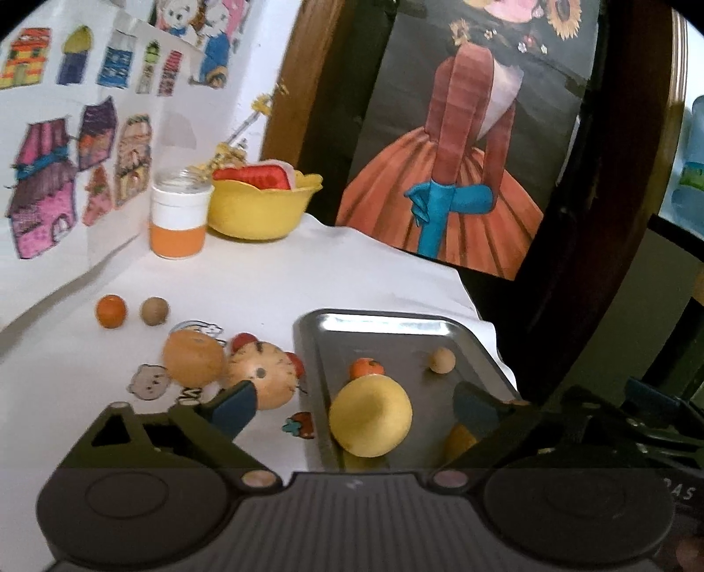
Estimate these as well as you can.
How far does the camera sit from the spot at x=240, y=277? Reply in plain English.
The camera's distance to the spot at x=240, y=277 comes out to 387 millimeters.
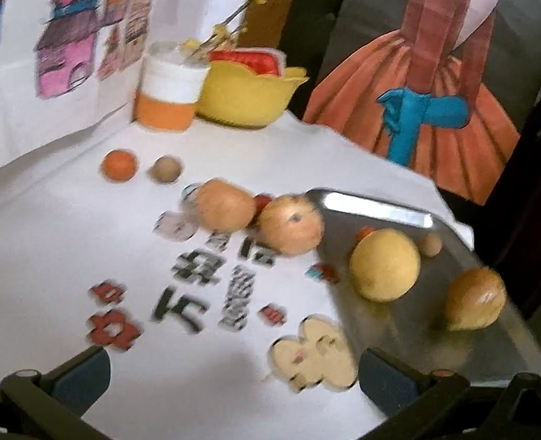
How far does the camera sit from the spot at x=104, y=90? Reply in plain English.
The camera's distance to the spot at x=104, y=90 comes out to 355 millimeters.
